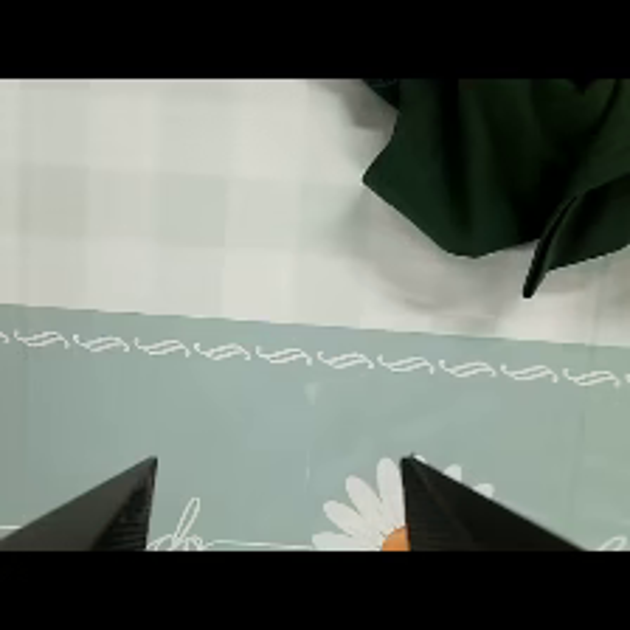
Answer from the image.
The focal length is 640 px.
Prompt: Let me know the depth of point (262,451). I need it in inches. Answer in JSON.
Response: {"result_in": 15.5}

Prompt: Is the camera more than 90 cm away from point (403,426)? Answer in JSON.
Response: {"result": false}

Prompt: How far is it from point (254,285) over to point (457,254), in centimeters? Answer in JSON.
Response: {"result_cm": 11.8}

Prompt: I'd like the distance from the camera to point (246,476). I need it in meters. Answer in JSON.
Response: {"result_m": 0.396}

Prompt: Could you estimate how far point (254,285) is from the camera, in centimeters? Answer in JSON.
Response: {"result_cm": 38.2}

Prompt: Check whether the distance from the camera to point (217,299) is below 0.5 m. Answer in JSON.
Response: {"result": true}

